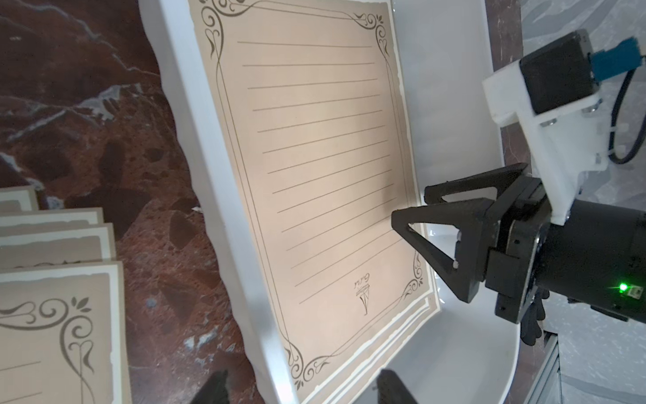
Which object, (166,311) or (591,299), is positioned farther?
(591,299)

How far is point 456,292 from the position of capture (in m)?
0.215

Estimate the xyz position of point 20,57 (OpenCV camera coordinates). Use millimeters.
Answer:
(-121, -54, 114)

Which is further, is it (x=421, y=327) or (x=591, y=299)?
(x=421, y=327)

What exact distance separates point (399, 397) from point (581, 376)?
33.08 inches

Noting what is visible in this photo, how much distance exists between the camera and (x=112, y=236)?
0.127m

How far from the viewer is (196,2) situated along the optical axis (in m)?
0.156

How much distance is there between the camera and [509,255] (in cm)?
17.9

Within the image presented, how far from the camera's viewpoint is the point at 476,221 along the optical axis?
0.189m

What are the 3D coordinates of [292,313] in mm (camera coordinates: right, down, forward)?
(-20, 69, 193)

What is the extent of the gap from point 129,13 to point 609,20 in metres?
0.717

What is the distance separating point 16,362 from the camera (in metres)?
0.107

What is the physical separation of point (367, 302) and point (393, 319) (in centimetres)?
4.0

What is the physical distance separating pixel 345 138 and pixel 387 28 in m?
0.107

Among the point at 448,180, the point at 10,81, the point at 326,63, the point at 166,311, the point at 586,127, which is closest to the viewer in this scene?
the point at 10,81

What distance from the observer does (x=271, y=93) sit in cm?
18.8

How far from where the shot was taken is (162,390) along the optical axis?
0.468 ft

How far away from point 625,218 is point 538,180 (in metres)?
0.049

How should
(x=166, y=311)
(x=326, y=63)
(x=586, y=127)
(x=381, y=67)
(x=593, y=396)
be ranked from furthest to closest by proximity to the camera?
(x=593, y=396), (x=381, y=67), (x=326, y=63), (x=586, y=127), (x=166, y=311)

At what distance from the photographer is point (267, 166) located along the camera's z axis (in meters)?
0.184

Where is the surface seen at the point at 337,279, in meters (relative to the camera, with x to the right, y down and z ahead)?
(0.010, 0.054, 0.221)

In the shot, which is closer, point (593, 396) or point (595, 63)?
point (595, 63)

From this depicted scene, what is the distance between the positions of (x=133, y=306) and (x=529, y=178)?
0.256 meters
